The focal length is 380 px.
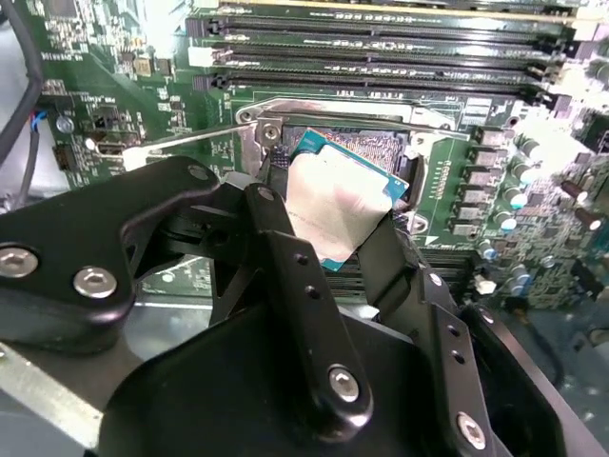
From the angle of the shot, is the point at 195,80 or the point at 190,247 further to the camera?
the point at 195,80

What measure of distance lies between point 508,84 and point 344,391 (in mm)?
160

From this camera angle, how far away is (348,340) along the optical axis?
7.1 centimetres

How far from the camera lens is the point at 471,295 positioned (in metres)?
0.220

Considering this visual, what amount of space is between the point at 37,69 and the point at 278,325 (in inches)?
6.24

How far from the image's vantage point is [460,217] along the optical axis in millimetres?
198

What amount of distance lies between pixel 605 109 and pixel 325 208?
0.140 m

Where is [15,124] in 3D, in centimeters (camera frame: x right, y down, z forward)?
(-11.4, -4.1, 14.8)

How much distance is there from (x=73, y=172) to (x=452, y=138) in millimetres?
193

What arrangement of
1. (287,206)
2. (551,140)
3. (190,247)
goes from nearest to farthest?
1. (190,247)
2. (287,206)
3. (551,140)

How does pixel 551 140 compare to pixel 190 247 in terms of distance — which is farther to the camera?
pixel 551 140

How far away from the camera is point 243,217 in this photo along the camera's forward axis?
4.13 inches

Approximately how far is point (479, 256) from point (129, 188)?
0.191 metres

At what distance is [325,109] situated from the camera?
0.172m

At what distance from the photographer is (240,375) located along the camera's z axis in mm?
63

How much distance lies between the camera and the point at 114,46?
0.528 ft

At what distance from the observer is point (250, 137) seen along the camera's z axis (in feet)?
0.591

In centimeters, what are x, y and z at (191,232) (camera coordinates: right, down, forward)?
(-3.0, 0.2, 10.2)

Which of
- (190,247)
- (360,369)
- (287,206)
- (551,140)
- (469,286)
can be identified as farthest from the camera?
(469,286)

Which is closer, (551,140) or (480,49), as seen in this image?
(480,49)

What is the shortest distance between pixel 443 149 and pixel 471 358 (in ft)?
0.405

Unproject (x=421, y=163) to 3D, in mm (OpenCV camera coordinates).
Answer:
(58, -31, 185)

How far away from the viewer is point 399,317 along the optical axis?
11.2 cm
